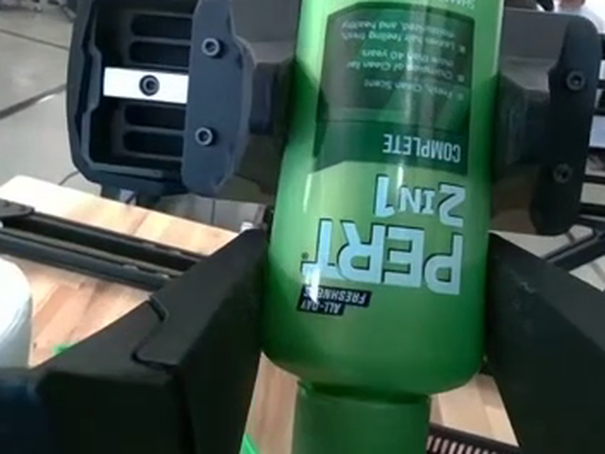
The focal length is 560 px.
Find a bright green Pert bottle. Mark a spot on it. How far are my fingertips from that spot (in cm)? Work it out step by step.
Where the fingertips would meet: at (369, 268), depth ≈ 11.0 cm
Bright green Pert bottle: at (377, 245), depth ≈ 8.8 cm
Forward = object depth − fingertip depth = 8.8 − 11.0 = -2.2 cm
Right of the fingertips ≈ -0.1 cm
Down from the fingertips ≈ -0.7 cm
Total distance = √(forward² + right² + down²) = √((-2.2)² + (-0.1)² + (-0.7)²) = 2.3 cm
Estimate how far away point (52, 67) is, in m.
4.520
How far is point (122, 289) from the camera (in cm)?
62.6
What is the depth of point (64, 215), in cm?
71.9
